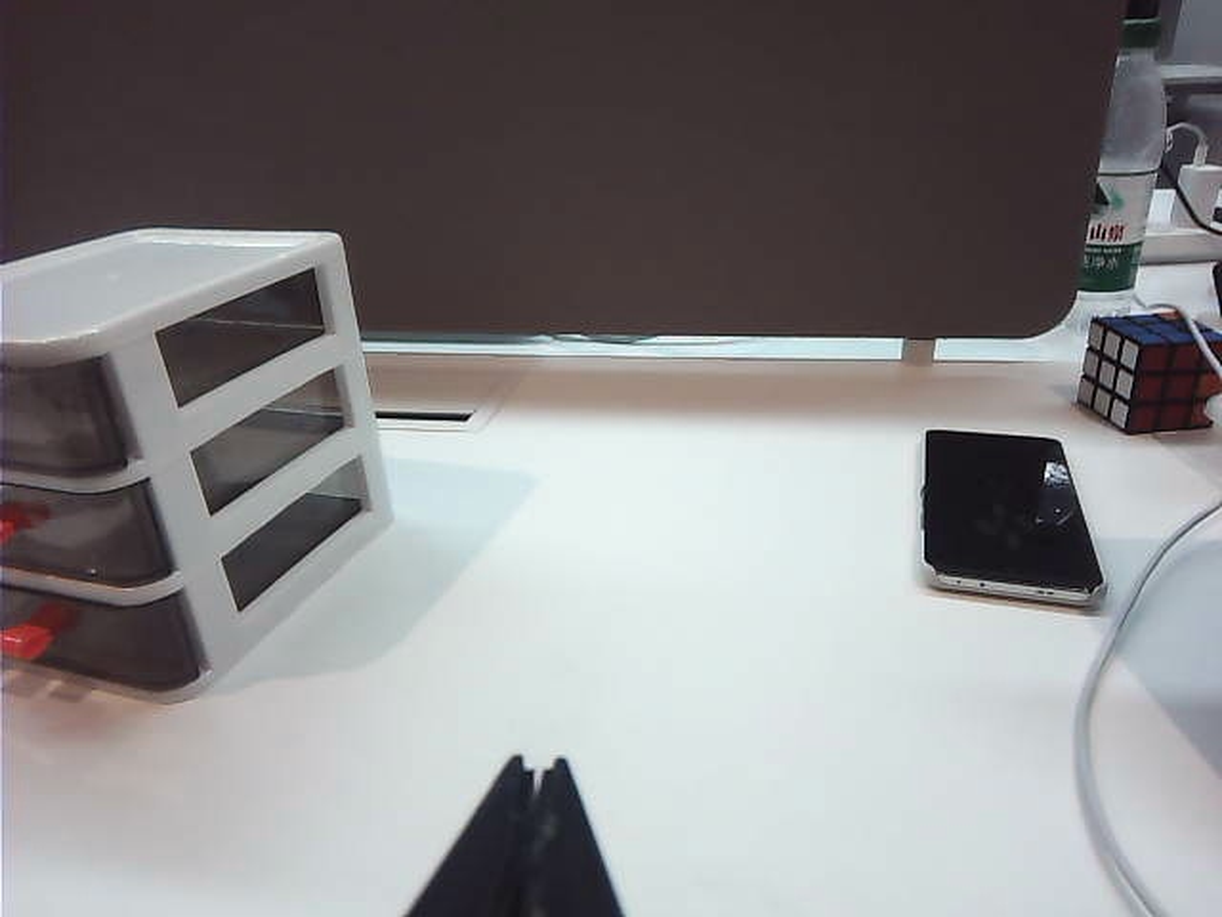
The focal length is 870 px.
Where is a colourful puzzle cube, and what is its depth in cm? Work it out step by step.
Location: (1150, 367)
Opposite edges: (1149, 314), (1149, 432)
Span in the image = 432 - 314 = 118 px
True span ≈ 7.6 cm
Depth = focal length × true span / span in the image = 870 × 7.6 / 118 = 56.0 cm
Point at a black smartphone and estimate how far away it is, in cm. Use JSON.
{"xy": [1009, 512], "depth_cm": 44.4}
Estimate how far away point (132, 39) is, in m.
0.647
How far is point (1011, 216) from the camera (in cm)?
59.3
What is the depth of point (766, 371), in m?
0.675
